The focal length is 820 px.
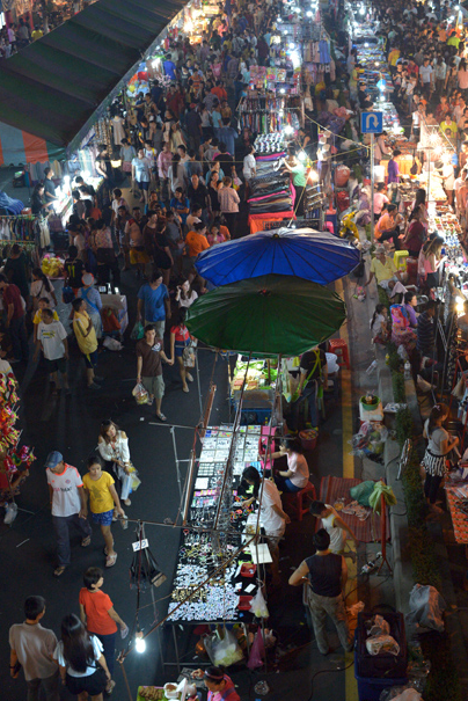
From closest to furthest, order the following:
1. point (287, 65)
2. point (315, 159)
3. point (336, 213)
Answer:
point (336, 213)
point (315, 159)
point (287, 65)

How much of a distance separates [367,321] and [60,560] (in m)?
6.76

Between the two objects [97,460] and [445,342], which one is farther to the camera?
[445,342]

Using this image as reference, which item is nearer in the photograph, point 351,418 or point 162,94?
point 351,418

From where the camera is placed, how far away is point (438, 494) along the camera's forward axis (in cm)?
837

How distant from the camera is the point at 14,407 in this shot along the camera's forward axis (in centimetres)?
957

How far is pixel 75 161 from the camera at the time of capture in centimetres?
1720

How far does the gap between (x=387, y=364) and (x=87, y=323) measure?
3.99 m

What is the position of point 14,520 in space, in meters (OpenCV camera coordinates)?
(-2.31, 1.79, 8.70)

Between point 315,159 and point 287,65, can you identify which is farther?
point 287,65

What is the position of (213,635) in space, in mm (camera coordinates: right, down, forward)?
(-170, 2388, 6952)

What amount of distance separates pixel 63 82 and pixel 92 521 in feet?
30.4

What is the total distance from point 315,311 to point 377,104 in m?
15.2

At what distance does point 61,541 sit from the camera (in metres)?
7.80

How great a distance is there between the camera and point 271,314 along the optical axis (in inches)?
298

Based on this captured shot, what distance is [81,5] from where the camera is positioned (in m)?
29.7

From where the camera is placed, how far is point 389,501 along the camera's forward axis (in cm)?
782

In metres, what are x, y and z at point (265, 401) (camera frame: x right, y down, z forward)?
(0.38, 0.61, 9.81)

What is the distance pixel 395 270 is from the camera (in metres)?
13.0

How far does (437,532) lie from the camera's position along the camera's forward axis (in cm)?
778

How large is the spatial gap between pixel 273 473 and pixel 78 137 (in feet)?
22.8

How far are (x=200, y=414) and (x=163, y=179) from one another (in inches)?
317

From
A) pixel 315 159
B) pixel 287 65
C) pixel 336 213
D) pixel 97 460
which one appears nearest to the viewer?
pixel 97 460
